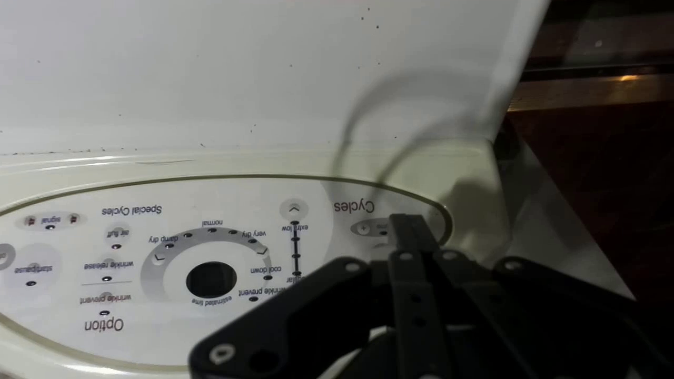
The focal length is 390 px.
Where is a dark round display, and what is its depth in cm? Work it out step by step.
Position in the image: (211, 279)
Opposite edges: (186, 280), (236, 280)
Apparent size = 236 - 186 = 50 px
Physical size ≈ 3.5 cm
Depth = focal length × physical size / apparent size = 390 × 3.5 / 50 = 27.3 cm
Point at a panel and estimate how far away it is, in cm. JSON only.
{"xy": [174, 342], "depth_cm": 25.8}
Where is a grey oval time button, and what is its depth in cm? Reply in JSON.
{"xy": [364, 227], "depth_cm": 29.3}
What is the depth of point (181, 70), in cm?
26.0
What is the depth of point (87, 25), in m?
0.234
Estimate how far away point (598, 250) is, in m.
0.663
